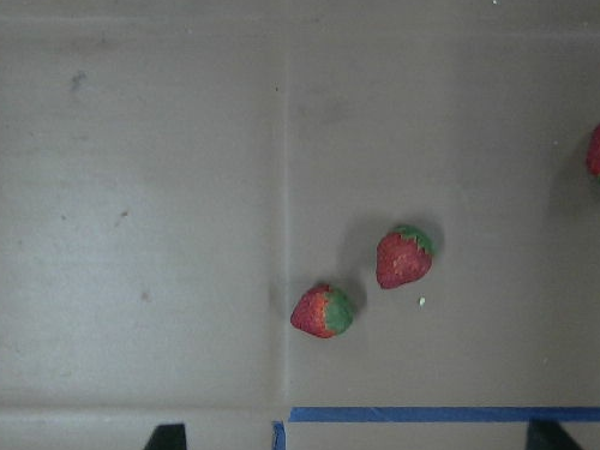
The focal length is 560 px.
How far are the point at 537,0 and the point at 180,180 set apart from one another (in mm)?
231

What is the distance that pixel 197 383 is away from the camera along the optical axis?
35.5 cm

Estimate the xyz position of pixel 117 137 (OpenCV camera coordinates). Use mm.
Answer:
(-109, -52, 335)

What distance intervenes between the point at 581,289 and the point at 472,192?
9.2 cm

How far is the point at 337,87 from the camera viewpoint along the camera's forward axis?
32.7 cm

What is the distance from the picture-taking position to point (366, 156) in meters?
0.333

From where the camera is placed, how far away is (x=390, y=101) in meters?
0.328

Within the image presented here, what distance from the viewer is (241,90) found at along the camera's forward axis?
32.9 cm

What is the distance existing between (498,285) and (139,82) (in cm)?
24.8

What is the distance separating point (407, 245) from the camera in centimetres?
31.2

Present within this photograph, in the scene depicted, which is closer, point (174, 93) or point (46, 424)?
point (174, 93)

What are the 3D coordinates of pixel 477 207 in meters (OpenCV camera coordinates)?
(0.107, -0.011, 0.335)

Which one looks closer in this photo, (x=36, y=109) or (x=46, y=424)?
(x=36, y=109)

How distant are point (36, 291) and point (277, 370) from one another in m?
0.158

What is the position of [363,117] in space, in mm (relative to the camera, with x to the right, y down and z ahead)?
(37, -64, 329)

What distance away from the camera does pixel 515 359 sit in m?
0.347

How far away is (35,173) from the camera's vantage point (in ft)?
1.112

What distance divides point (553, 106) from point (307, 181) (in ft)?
0.496

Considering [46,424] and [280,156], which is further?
[46,424]

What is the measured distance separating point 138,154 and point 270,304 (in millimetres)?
121

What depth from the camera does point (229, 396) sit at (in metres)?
0.355
